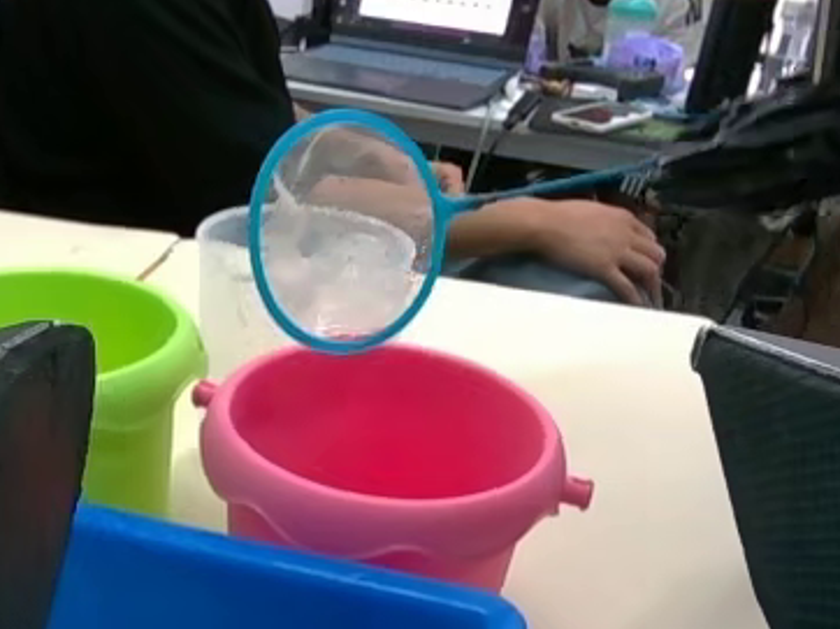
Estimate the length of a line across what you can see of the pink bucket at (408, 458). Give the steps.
True size ≈ 13.3 cm
Edges: (208, 416), (591, 498)
Size in pixels = √((591 − 208)² + (498 − 416)²) = 392 px
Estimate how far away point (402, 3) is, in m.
1.38
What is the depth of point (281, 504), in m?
0.26
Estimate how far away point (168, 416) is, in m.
0.34
